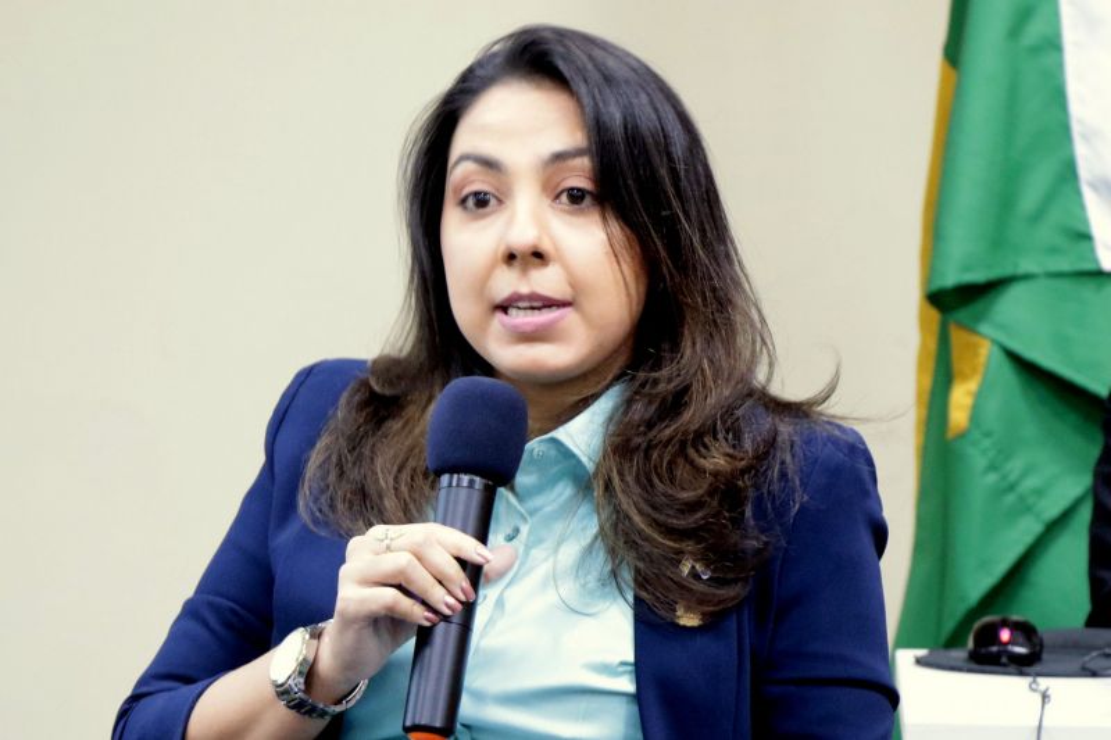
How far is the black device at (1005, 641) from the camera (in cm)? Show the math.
Edges: (968, 640), (1043, 644)
True size ≈ 9.3 cm
Size in pixels = √((1043 − 968)² + (644 − 640)²) = 75 px
Focal length ≈ 3360 px
Distance from the camera = focal length × true size / size in pixels = 3360 × 9.3 / 75 = 416.6 cm
